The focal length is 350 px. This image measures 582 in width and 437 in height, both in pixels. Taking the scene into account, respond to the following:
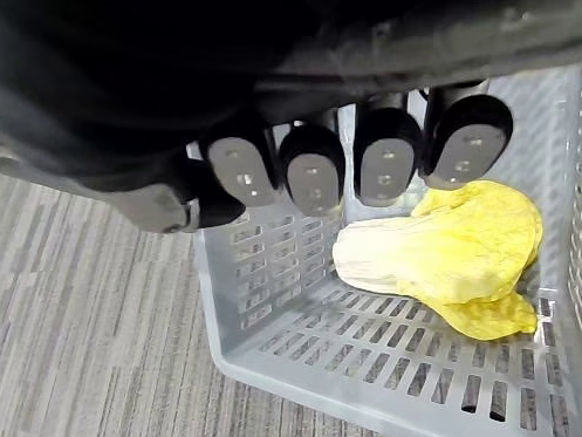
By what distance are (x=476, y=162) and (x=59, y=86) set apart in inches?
3.45

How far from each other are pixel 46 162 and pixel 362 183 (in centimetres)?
7.0

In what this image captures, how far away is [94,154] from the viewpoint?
6.5 centimetres

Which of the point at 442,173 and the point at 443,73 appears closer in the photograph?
the point at 443,73

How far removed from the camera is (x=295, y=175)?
3.57 inches

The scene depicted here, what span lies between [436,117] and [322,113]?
0.028m

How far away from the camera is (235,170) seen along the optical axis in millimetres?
90

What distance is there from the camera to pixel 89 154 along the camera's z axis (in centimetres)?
6.5

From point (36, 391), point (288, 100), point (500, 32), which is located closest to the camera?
point (500, 32)

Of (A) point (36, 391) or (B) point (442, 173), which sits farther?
(A) point (36, 391)

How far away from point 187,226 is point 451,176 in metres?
0.075

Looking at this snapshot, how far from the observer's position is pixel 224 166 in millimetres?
88

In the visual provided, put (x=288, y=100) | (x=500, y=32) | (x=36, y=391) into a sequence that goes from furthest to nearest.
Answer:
(x=36, y=391) > (x=288, y=100) > (x=500, y=32)

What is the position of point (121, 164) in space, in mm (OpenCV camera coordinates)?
(-33, -11, 72)

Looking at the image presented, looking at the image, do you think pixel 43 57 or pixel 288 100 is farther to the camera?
pixel 288 100

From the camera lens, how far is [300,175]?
0.091 metres

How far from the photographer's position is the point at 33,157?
0.214 ft

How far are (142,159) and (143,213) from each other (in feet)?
0.086

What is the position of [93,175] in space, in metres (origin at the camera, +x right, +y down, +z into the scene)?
(-0.038, -0.008, 0.072)

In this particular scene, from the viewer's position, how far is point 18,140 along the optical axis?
0.062 meters

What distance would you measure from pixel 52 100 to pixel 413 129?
0.071 m

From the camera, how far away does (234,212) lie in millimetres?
110

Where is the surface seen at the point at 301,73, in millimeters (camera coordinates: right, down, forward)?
(2, -25, 62)
